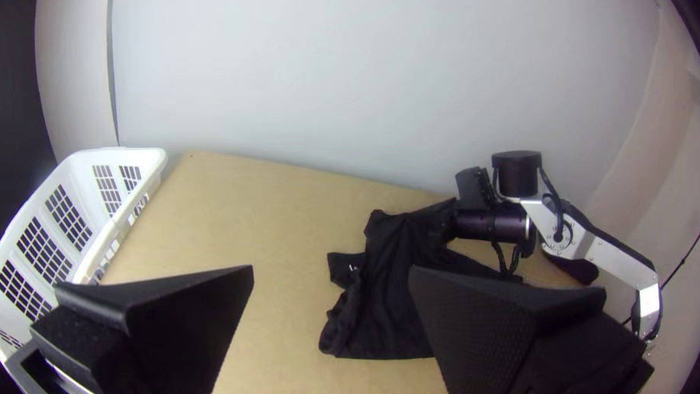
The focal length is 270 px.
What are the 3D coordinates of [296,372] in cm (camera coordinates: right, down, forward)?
(-6.1, 21.1, 26.5)

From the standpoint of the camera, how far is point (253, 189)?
0.499m

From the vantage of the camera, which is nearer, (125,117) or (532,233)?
(532,233)

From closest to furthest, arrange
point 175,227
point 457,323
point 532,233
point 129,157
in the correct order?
point 457,323 → point 532,233 → point 175,227 → point 129,157

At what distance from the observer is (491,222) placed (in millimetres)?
329

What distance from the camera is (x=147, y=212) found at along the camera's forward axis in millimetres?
373

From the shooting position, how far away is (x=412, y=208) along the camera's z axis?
58.9 centimetres

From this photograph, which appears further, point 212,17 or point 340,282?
point 212,17

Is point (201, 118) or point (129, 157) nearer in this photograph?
point (129, 157)

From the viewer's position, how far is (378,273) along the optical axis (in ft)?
1.316

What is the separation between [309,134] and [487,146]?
1.623 feet

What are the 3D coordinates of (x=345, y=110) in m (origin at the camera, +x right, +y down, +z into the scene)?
(-0.008, -0.211, 0.625)

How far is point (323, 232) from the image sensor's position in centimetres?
46.2

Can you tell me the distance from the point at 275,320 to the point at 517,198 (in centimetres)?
35.5

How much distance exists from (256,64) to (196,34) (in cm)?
18.8

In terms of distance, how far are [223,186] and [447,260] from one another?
456 millimetres

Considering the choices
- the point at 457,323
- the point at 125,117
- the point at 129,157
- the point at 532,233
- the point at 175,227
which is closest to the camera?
the point at 457,323

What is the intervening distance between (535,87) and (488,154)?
0.820ft

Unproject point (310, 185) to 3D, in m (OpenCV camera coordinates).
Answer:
(-0.083, -0.024, 0.555)

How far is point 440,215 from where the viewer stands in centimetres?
37.6

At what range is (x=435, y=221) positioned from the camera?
374 mm

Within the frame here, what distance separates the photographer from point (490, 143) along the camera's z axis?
67.0 centimetres

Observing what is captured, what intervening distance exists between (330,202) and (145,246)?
1.176ft
